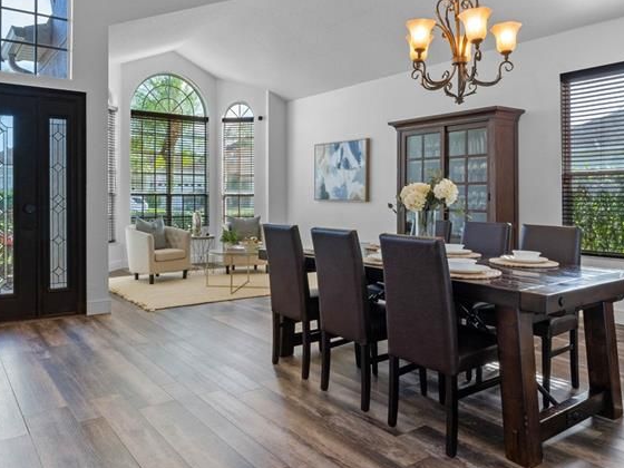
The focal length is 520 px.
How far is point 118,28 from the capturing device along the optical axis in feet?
16.7

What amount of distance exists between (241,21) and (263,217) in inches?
124

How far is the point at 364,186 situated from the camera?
22.8 feet

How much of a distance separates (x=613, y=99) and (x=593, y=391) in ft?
9.45

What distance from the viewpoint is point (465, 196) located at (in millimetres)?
5278

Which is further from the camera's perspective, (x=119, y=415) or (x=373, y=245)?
(x=373, y=245)

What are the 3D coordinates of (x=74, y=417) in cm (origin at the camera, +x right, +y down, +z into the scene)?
(-122, 93, 268)

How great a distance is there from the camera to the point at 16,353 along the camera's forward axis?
12.1 ft

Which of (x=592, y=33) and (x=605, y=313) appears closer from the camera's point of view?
(x=605, y=313)

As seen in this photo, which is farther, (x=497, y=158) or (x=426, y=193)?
(x=497, y=158)

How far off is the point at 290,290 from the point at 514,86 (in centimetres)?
339

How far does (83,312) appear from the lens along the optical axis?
4.82 metres

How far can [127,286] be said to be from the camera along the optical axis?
6.29 meters

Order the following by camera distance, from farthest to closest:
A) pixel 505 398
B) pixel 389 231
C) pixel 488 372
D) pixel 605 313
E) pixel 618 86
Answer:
pixel 389 231, pixel 618 86, pixel 488 372, pixel 605 313, pixel 505 398

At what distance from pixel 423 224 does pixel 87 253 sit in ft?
10.8

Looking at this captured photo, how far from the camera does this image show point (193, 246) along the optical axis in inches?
313

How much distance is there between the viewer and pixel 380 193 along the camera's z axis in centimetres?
679

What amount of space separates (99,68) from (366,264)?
132 inches

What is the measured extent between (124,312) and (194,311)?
0.67m

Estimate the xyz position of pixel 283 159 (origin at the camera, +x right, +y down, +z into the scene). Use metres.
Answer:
(-0.48, -1.22, 8.36)

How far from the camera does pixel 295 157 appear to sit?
26.8ft

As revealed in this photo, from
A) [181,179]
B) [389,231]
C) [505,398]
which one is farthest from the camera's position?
[181,179]

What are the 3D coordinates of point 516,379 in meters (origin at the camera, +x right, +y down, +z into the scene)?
(0.87, 0.61, 2.33)
